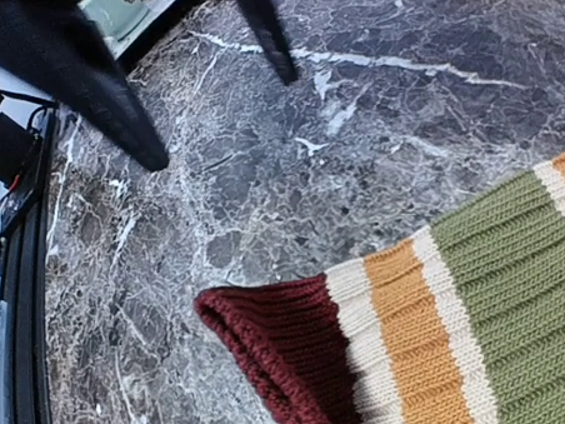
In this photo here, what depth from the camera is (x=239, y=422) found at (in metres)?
0.117

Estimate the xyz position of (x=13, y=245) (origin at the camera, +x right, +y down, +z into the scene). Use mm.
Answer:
(-245, 27, 337)

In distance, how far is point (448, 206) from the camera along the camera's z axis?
0.374 feet

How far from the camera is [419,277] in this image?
100 mm

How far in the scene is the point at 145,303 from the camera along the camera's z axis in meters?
0.173

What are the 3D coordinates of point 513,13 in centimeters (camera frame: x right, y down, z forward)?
(8.7, -7.8, 13.7)

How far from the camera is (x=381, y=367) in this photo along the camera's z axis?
0.092 m

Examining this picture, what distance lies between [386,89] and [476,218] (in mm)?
73

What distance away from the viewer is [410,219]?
0.120m

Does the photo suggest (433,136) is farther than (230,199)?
No

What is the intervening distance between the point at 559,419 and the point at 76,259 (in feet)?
0.807

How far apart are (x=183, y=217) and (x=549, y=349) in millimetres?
154

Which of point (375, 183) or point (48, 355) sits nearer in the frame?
point (375, 183)

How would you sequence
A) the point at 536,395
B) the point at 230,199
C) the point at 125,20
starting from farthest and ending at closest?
the point at 125,20 > the point at 230,199 > the point at 536,395

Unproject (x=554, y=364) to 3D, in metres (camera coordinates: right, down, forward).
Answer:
(0.055, 0.030, 0.070)

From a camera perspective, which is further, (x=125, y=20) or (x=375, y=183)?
(x=125, y=20)

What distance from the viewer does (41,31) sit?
0.097 meters

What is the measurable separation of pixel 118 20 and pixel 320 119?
1.158 ft

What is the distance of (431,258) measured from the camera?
10.1 cm

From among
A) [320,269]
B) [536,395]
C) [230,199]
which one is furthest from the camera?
[230,199]

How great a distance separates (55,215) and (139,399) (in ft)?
0.671

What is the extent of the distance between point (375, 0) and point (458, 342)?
0.173 meters

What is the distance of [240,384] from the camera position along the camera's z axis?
124 mm
